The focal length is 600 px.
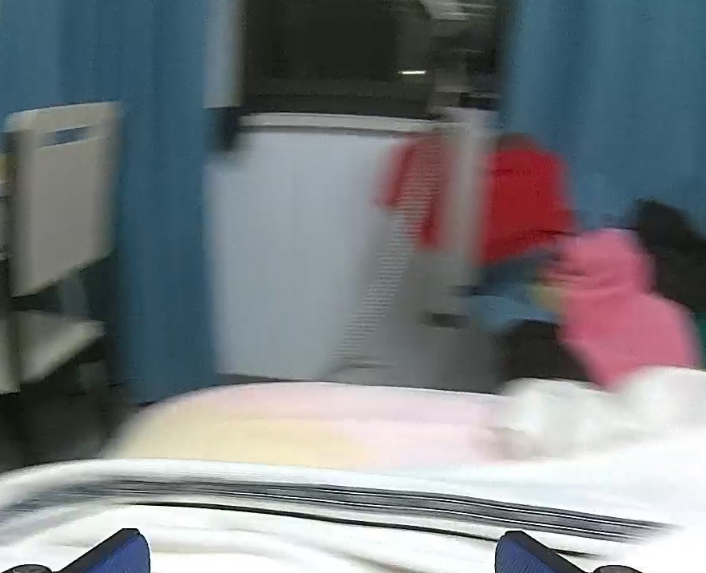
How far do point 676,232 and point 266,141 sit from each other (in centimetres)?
117.8

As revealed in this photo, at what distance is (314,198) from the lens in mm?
1742

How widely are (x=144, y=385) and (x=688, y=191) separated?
5.822 feet

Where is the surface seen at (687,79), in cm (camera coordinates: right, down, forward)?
(88.4, -59.1, 135.9)

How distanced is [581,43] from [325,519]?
1399mm

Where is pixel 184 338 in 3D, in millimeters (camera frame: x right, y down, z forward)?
(-533, 156, 1842)

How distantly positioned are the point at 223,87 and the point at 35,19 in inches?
27.15

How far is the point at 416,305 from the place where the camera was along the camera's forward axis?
68.79 inches

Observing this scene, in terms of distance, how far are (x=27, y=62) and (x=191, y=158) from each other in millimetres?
698

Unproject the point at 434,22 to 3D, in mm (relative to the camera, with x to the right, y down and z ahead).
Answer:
(227, -738, 1537)

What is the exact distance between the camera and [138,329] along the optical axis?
183.4cm

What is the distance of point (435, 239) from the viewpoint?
4.476 ft

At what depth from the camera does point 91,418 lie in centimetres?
179.0

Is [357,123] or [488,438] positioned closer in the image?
[488,438]

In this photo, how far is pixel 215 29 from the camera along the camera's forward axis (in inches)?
63.08

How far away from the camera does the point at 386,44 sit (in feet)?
5.415

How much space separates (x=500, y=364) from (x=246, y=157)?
94.5cm

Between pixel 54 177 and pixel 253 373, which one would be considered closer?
pixel 54 177

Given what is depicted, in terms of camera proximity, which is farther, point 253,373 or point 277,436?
point 253,373

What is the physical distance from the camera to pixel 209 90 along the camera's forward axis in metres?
1.661

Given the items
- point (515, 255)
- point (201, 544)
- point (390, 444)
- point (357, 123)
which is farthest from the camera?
point (357, 123)

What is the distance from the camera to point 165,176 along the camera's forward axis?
169.2cm

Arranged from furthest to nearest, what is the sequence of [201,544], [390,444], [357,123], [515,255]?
[357,123] → [515,255] → [390,444] → [201,544]
